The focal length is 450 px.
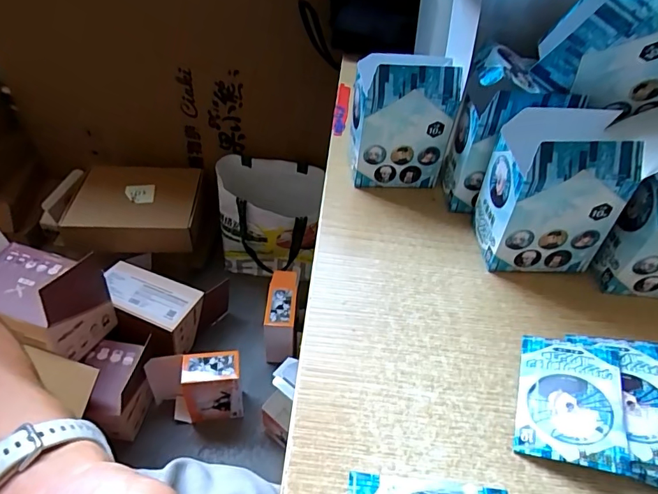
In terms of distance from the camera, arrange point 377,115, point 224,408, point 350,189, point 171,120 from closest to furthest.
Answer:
point 377,115
point 350,189
point 224,408
point 171,120

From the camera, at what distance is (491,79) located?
39.7 cm

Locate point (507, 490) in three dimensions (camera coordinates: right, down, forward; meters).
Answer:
(0.118, 0.160, 0.293)

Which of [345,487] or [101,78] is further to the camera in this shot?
[101,78]

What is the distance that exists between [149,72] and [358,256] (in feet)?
3.866

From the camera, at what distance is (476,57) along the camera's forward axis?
42.5 cm

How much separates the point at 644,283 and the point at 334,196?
0.309 meters

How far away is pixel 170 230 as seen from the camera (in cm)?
116.2

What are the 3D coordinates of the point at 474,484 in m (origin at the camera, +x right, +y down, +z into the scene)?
(0.096, 0.157, 0.294)

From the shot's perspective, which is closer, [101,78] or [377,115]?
[377,115]

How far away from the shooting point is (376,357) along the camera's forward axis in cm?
35.8

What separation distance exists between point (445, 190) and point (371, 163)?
9.2 cm

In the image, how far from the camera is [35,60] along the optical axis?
1.398 metres

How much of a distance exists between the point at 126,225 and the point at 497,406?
1076 mm

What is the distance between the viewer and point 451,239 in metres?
0.461

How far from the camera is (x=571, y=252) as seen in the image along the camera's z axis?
1.342ft

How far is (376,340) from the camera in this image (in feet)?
1.210

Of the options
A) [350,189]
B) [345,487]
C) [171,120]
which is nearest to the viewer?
[345,487]

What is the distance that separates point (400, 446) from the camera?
310 mm

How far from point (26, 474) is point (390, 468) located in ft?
0.684

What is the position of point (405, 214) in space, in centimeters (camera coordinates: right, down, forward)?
(8.3, -3.5, 48.5)

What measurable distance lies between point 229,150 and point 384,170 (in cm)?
95.5

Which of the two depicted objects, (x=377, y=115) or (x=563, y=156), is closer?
(x=563, y=156)
